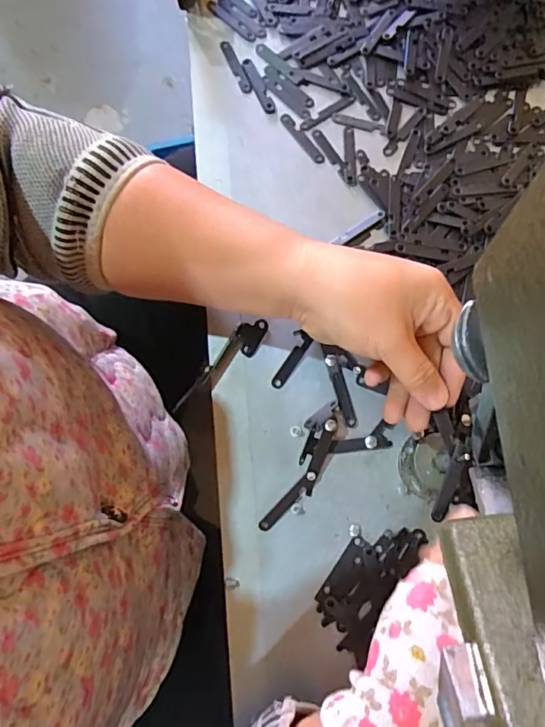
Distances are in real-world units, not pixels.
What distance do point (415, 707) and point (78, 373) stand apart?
26.7 centimetres

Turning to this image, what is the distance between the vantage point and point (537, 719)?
0.103m

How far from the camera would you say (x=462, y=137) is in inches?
15.29

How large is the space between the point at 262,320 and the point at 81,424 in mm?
137

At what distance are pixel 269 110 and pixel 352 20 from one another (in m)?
0.108

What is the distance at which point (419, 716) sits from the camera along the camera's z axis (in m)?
0.205

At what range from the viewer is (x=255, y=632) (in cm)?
31.5

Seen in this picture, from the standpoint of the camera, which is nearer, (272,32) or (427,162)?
(427,162)

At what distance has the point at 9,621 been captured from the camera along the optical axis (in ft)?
0.754

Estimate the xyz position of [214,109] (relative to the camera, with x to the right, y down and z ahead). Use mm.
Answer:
(-40, -201, 421)

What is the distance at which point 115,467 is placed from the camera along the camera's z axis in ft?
1.079

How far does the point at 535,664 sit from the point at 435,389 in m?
0.185

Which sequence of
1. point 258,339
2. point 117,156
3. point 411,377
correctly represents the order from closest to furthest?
point 411,377
point 117,156
point 258,339

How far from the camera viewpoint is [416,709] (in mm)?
206

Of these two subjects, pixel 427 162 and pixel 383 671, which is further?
pixel 427 162

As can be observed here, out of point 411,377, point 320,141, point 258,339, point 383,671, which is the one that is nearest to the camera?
point 383,671

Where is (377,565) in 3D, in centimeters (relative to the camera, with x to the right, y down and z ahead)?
(7.3, 13.6, 31.7)

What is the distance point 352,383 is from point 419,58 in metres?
0.278

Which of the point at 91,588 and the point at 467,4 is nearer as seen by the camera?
the point at 91,588

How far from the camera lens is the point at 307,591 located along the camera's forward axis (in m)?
0.320

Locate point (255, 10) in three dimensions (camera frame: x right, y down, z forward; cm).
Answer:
(-0.7, -29.3, 44.0)

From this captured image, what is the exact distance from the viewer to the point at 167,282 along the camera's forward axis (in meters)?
0.319

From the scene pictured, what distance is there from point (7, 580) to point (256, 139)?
0.340 m
